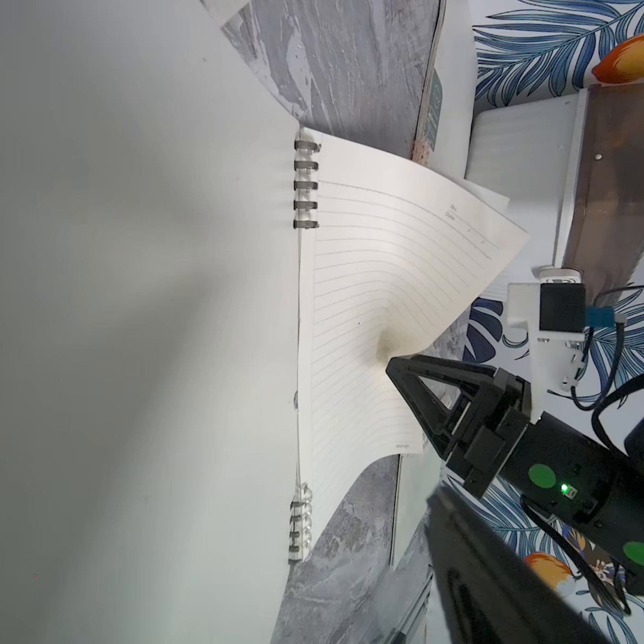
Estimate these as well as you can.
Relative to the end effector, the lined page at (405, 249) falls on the right.
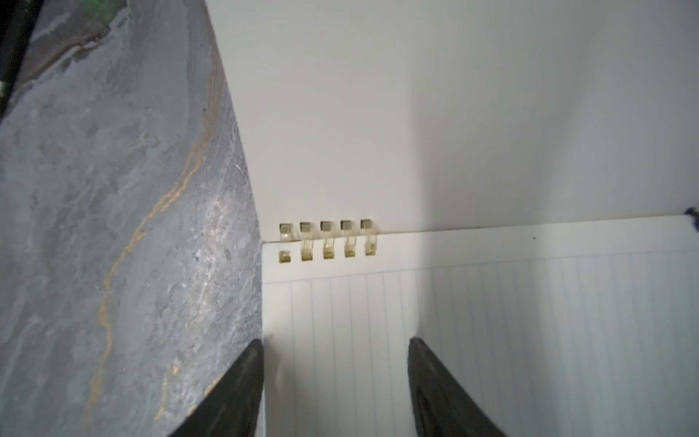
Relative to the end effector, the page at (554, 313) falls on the right.
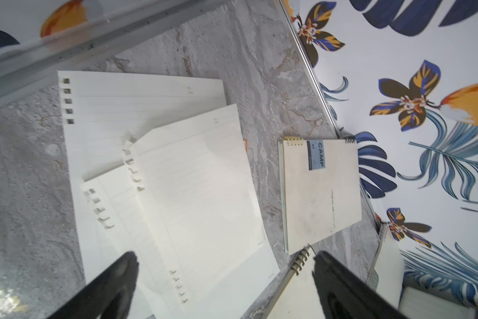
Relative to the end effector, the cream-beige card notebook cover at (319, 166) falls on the right.
